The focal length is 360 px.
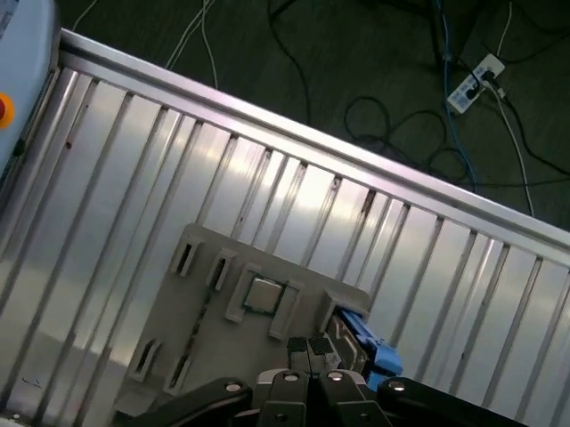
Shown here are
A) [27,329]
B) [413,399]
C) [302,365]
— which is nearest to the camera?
[413,399]

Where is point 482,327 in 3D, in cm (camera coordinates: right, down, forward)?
(21.7, 12.0, 38.1)

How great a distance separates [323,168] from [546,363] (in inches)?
12.73

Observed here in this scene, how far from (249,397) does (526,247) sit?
392mm

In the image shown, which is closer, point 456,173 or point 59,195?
point 59,195

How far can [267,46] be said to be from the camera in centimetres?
120.7

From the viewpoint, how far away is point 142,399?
13.52 inches

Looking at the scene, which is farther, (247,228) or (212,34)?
(212,34)

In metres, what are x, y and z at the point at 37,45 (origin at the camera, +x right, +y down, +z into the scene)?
(-0.231, -0.162, 0.329)

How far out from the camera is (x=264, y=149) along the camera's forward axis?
1.238 ft

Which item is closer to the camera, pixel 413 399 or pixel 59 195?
pixel 413 399

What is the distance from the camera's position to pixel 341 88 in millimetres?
1210

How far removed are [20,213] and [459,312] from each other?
18.92 inches

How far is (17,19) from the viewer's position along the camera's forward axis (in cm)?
32.9

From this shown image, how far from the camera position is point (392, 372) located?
0.211 meters

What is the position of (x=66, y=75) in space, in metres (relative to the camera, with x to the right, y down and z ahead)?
(-0.230, -0.152, 0.372)

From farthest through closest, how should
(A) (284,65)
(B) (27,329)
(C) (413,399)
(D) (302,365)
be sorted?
(A) (284,65) > (B) (27,329) > (D) (302,365) > (C) (413,399)

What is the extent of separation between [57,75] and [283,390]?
414 mm

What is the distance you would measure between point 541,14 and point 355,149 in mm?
1366

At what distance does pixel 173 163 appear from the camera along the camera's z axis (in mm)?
374

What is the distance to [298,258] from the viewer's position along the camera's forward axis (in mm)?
375

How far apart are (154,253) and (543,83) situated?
4.791 ft

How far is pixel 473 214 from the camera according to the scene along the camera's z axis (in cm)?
38.6
